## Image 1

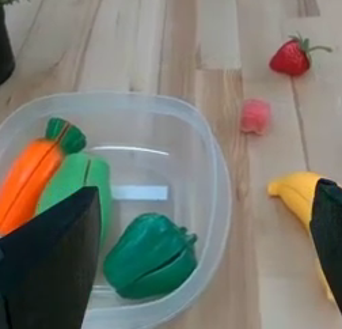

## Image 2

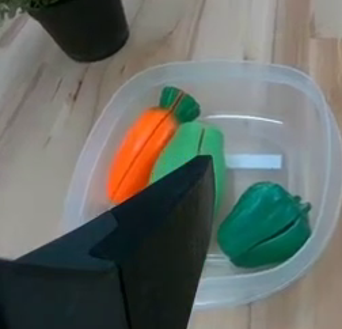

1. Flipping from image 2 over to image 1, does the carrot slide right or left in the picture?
left
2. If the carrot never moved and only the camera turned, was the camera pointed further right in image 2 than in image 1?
no
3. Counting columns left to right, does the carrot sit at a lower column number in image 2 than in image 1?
no
